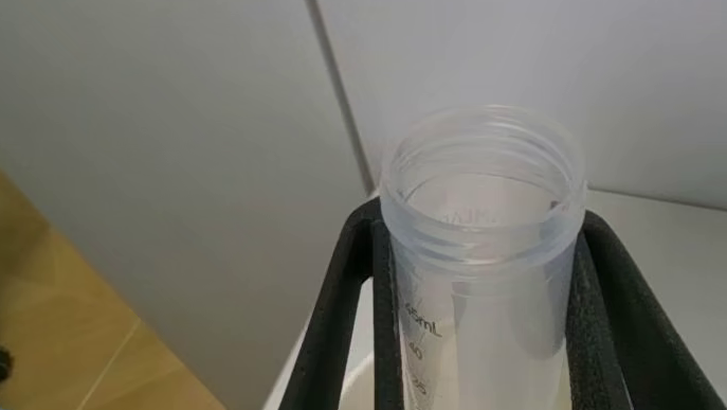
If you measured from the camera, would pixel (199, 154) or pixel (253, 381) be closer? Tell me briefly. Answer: In the comparison between pixel (199, 154) and pixel (253, 381), the closer to the camera is pixel (199, 154).
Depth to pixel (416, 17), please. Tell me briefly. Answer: In camera coordinates, pixel (416, 17) has a depth of 0.306 m.
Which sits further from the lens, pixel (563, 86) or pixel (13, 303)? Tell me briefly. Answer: Of the pair pixel (13, 303) and pixel (563, 86), the one farther out is pixel (13, 303).
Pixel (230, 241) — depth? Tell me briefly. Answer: From where the picture was taken, pixel (230, 241) is about 0.605 m away.
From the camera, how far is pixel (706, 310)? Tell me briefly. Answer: Relative to the camera, pixel (706, 310) sits at a depth of 0.276 m.
